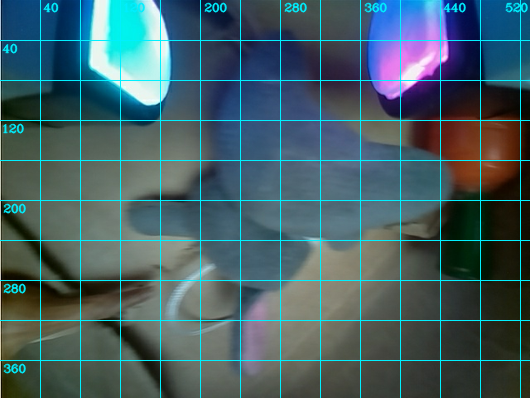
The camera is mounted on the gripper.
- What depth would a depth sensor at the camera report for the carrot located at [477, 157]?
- Roughly 8.6 cm.
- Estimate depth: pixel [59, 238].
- Roughly 9.5 cm.
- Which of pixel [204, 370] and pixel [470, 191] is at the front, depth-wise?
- Pixel [470, 191].
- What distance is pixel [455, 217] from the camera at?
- Roughly 9.7 cm.
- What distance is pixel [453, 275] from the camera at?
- Roughly 9.4 cm.
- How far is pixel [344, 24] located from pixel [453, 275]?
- Roughly 9.7 cm.
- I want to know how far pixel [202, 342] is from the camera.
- Roughly 11.0 cm.
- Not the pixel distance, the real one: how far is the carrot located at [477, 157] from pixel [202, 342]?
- Roughly 12.4 cm.
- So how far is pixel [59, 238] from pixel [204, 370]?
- Roughly 7.9 cm.
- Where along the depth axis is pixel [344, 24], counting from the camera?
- Roughly 9.4 cm.
